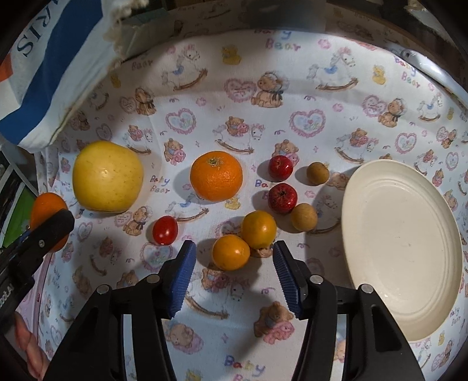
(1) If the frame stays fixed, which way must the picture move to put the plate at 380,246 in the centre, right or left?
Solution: left
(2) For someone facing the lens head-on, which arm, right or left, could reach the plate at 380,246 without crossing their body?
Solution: left
